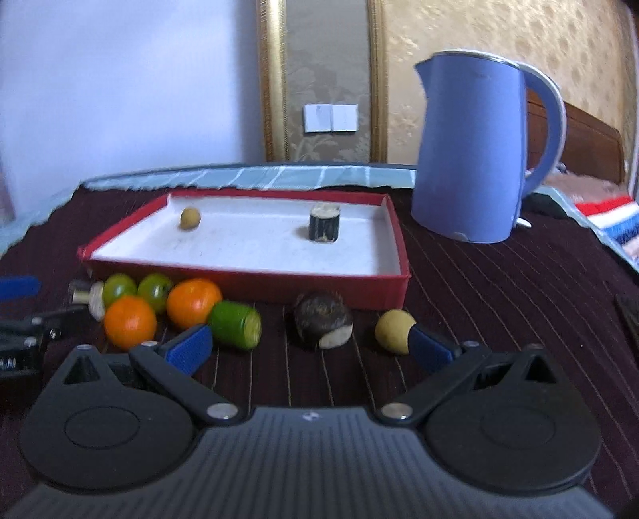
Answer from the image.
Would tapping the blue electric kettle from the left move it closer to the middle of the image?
no
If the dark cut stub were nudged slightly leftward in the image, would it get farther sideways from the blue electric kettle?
yes
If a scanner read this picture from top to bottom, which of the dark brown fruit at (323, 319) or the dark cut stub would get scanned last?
the dark brown fruit
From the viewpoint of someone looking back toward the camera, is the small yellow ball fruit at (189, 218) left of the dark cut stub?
no
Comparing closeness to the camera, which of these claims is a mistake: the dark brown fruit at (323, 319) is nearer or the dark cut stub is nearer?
the dark cut stub is nearer
